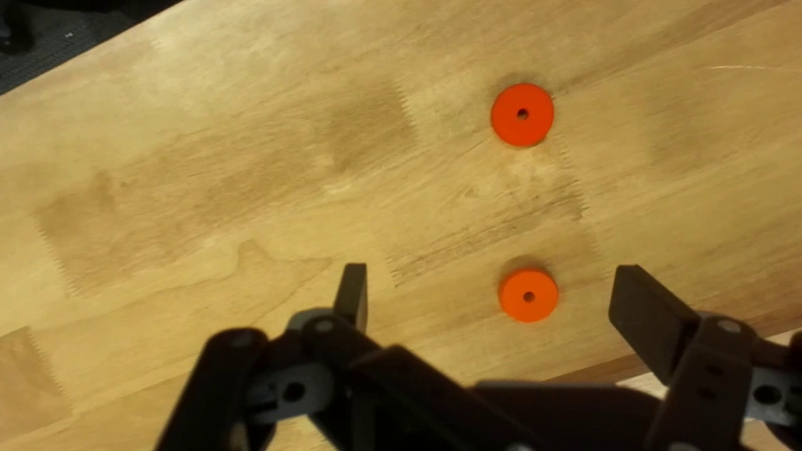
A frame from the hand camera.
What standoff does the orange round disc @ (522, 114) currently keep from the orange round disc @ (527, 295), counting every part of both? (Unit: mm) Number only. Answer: 76
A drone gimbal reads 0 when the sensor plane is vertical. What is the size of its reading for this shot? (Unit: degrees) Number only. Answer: 78
